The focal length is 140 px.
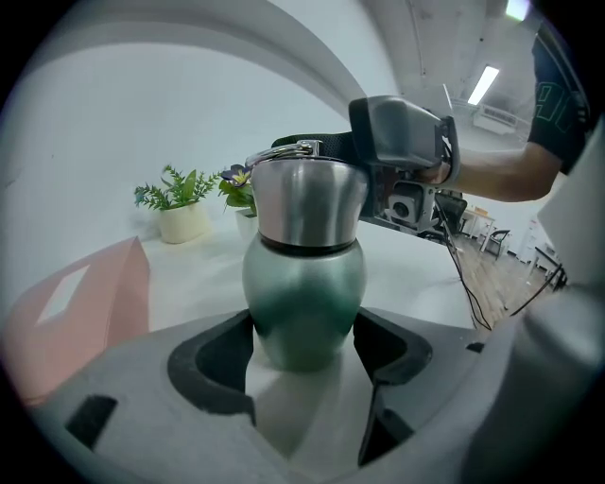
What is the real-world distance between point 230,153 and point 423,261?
58.9cm

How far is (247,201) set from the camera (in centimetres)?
18.3

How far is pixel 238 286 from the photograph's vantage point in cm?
17.5

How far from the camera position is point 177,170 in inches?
11.33

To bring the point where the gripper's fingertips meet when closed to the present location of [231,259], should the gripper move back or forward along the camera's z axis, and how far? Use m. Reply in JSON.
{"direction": "forward", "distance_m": 0.119}

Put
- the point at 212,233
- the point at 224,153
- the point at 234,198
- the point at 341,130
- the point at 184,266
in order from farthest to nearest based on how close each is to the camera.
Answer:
the point at 341,130 → the point at 224,153 → the point at 212,233 → the point at 184,266 → the point at 234,198

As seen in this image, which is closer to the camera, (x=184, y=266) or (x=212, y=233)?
(x=184, y=266)

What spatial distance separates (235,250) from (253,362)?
20.2 cm

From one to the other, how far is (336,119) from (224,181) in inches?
37.07

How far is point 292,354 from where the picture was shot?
0.07m

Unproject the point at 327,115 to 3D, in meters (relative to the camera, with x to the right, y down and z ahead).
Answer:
(0.145, -0.727, 0.668)

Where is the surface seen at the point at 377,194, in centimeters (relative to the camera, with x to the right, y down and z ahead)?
(8.3, -5.1, 14.3)

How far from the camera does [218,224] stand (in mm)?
376

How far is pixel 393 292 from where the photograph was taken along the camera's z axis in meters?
0.17

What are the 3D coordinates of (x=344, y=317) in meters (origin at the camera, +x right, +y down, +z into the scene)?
(0.020, 0.036, 0.062)

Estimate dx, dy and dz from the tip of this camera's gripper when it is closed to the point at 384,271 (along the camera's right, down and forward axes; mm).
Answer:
(125, -3, 101)

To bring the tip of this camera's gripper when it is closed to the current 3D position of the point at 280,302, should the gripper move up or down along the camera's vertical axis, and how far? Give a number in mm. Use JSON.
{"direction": "up", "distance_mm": 28}

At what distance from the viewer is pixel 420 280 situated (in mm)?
187

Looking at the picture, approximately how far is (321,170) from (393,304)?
7.27 inches

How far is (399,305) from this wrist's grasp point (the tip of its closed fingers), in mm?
122

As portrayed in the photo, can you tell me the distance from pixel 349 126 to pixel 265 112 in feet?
2.56

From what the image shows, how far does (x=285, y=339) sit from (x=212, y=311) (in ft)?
0.40

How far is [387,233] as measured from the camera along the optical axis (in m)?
0.35

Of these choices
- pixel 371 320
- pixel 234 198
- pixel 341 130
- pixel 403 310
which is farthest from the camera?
pixel 341 130

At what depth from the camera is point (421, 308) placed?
141mm

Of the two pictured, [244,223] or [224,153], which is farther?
[224,153]
